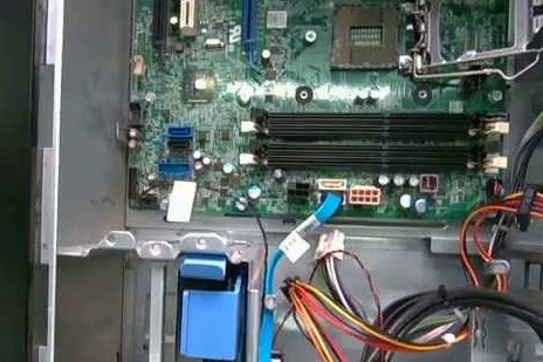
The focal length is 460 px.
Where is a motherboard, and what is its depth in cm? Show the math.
Pixel: (281, 93)
Opposite edges: (131, 70), (505, 83)
Size in the image = sqrt((505 - 131)**2 + (83 - 70)**2) = 374 px
True size ~ 24.8 cm
Distance from the camera = focal length * true size / size in the image = 460 * 24.8 / 374 = 30.5 cm
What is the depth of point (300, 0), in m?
0.314
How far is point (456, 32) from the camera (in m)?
0.298
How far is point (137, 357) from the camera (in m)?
0.348
